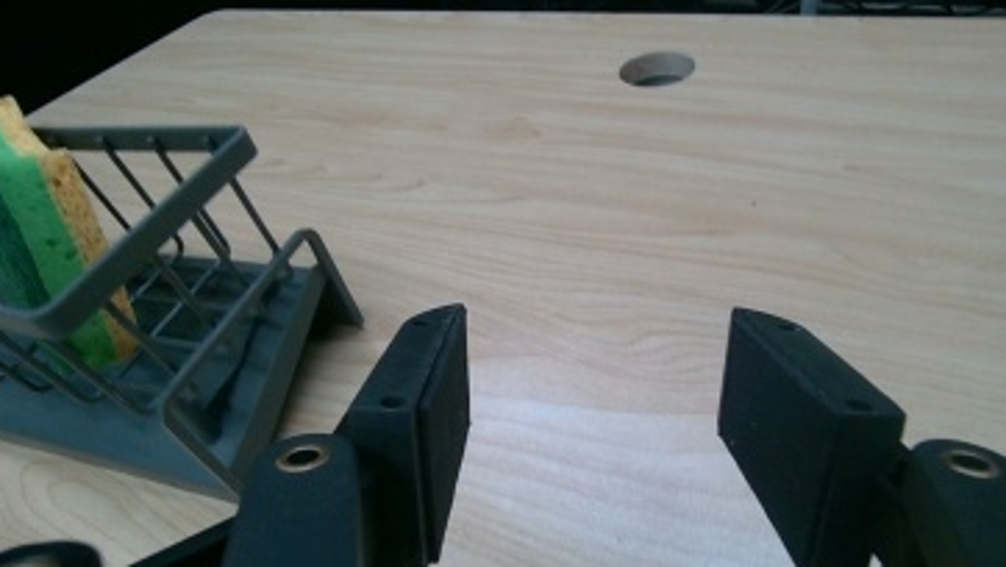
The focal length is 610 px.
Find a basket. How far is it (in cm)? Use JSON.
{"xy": [168, 415], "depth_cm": 18.8}
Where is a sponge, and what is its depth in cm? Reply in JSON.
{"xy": [26, 207], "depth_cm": 18.1}
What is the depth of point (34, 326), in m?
0.15
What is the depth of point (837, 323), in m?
0.24
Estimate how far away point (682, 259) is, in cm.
27.5
